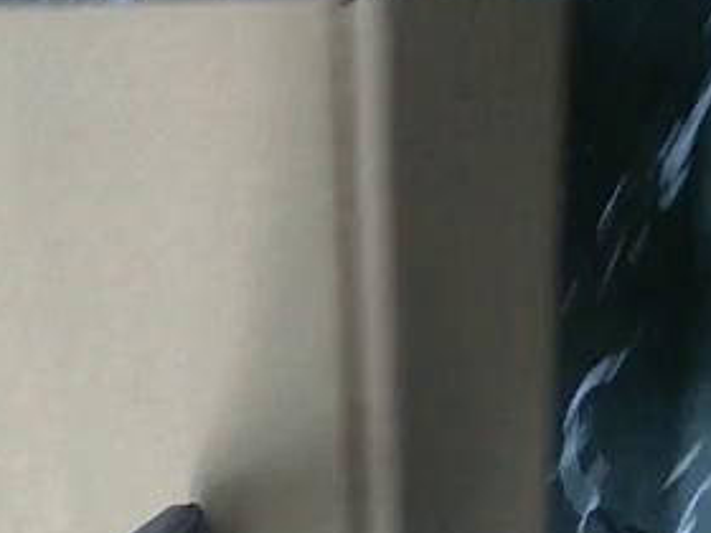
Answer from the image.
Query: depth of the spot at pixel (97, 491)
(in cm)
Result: Looking through the camera, the spot at pixel (97, 491) is about 15.9 centimetres away.
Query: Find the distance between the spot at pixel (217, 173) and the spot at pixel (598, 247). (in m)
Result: The real-world distance between the spot at pixel (217, 173) and the spot at pixel (598, 247) is approximately 0.071 metres.
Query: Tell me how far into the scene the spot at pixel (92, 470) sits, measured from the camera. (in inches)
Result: Along the camera's viewing axis, the spot at pixel (92, 470) is 6.2 inches out.
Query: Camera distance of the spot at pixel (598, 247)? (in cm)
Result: The spot at pixel (598, 247) sits 16.9 centimetres from the camera.
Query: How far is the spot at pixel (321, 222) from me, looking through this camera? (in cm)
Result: From the viewpoint of this photo, the spot at pixel (321, 222) is 12.3 centimetres away.
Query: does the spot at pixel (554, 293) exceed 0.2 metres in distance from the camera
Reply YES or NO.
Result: NO.
